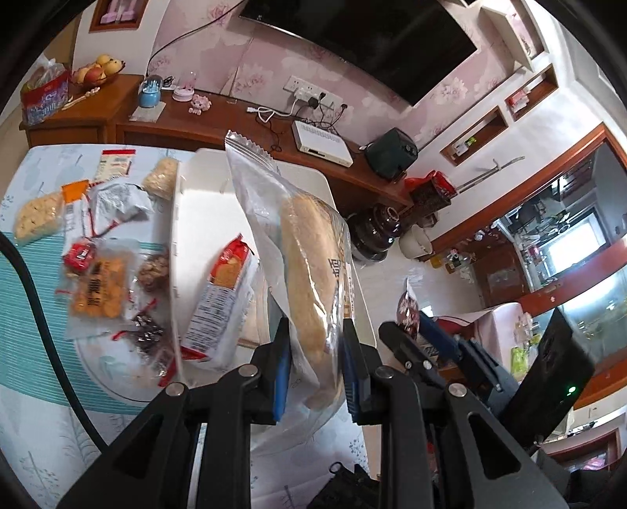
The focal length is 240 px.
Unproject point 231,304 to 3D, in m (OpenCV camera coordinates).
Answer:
(-0.090, 0.044, 0.259)

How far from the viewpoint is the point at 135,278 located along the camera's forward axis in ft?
0.78

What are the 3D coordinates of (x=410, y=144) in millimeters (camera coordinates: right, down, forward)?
(603, -738, 1252)

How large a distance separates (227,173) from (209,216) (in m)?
0.07

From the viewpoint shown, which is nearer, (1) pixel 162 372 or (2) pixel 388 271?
(1) pixel 162 372

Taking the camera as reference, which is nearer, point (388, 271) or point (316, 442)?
point (316, 442)

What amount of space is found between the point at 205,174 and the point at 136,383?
1.021 feet

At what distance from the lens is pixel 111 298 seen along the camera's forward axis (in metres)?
0.20

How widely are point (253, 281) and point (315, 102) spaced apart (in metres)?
1.17

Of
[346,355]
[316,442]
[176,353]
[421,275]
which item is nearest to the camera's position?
[346,355]

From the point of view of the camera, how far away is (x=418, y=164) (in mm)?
1545

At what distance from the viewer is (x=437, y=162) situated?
5.002 ft

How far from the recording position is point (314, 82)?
1.00 meters

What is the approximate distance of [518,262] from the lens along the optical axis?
206.8 cm

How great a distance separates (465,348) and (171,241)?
299 mm

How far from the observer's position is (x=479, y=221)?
1.49 meters

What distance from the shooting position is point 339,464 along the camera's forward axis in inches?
11.28
